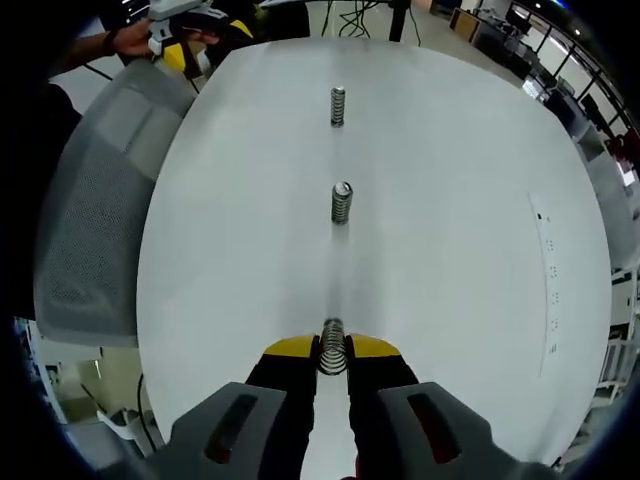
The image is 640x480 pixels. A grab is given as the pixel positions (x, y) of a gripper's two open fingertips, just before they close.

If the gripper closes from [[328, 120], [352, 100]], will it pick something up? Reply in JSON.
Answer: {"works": true}

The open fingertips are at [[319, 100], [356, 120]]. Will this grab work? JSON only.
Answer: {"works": true}

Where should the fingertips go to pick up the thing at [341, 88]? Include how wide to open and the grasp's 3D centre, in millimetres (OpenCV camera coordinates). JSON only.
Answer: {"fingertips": [[327, 114], [346, 102]], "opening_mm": 34, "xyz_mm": [9, -158, 210]}

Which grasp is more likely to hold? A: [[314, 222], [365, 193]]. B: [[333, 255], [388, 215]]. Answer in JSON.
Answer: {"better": "A", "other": "misses"}

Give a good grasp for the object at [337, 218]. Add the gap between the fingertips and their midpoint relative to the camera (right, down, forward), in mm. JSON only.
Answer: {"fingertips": [[318, 204], [362, 210]], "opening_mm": 37, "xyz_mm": [10, -31, 177]}

